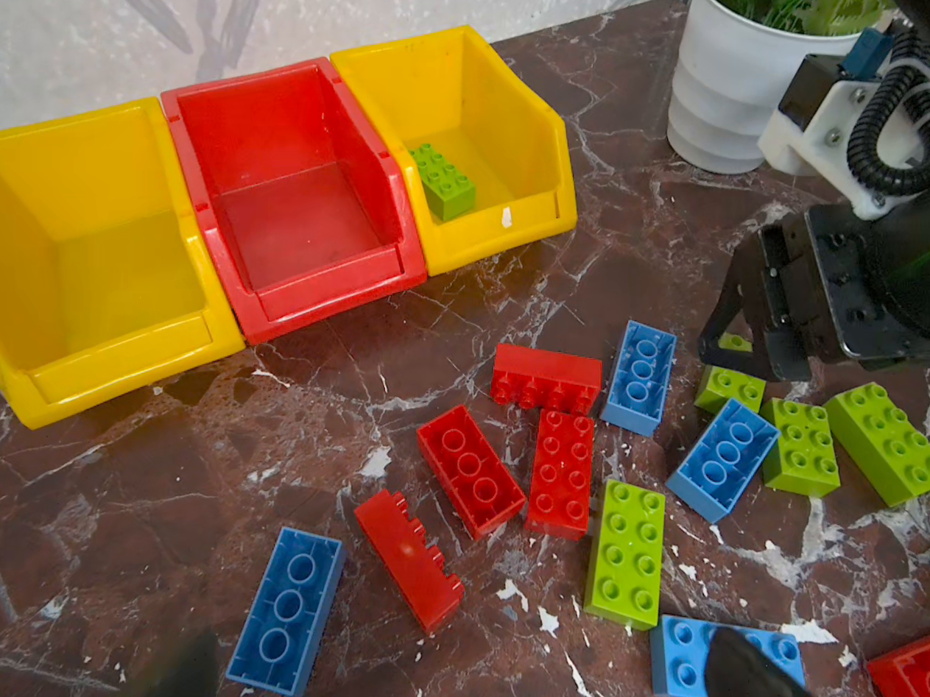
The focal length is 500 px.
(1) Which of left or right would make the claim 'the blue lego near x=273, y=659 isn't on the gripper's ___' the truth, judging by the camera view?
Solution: right
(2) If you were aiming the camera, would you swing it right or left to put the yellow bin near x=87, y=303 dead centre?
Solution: left
